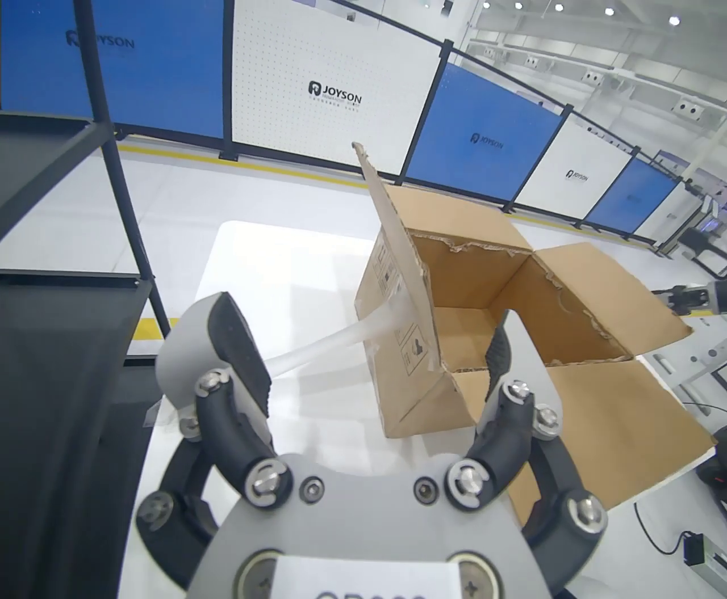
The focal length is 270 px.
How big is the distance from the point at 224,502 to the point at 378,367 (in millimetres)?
215

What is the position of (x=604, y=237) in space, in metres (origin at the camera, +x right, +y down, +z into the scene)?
(3.129, -0.831, 3.487)

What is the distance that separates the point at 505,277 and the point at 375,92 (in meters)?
2.13

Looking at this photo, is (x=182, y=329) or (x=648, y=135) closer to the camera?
(x=182, y=329)

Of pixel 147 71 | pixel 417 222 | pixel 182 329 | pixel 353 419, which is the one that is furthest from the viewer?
pixel 147 71

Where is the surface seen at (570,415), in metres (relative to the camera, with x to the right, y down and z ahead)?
(0.178, 0.103, 0.233)

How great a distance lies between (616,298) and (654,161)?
4186mm

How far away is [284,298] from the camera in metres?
0.45

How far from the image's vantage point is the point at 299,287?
0.48 meters

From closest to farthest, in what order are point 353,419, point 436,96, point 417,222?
point 353,419
point 417,222
point 436,96

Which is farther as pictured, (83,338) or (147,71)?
(147,71)

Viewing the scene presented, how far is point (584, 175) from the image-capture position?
290.6 cm

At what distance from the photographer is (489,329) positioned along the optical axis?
1.777 ft

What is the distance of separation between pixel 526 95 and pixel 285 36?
1.99m

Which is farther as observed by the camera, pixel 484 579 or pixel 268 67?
pixel 268 67

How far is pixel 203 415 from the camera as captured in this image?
0.07m

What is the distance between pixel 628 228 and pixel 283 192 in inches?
180.00

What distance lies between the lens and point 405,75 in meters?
1.95

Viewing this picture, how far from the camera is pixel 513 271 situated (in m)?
0.51

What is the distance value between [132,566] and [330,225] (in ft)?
5.96

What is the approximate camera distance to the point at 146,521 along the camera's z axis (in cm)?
6.1

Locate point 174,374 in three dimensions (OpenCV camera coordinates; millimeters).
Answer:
(-61, 23, 82)

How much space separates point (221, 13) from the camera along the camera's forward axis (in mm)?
1487
